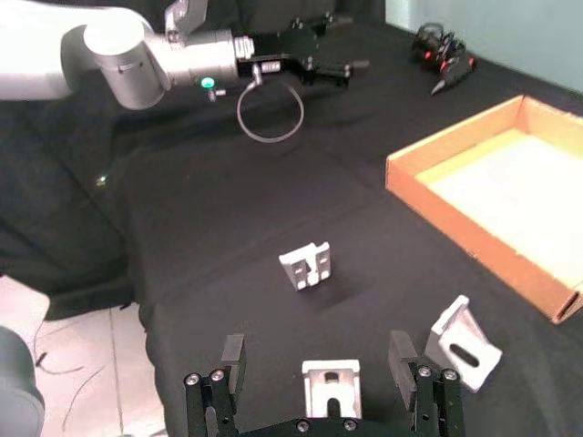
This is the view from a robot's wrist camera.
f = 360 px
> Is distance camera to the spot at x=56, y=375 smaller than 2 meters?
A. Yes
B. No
A
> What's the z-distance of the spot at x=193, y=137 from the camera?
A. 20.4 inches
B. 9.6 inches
A
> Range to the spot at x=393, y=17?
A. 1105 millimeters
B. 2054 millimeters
A
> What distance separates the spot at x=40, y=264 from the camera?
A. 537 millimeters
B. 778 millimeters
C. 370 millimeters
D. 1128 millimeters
D
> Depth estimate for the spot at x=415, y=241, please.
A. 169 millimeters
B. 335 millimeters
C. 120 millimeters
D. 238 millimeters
B
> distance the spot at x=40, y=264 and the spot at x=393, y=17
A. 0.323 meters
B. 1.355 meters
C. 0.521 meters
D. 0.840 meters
B
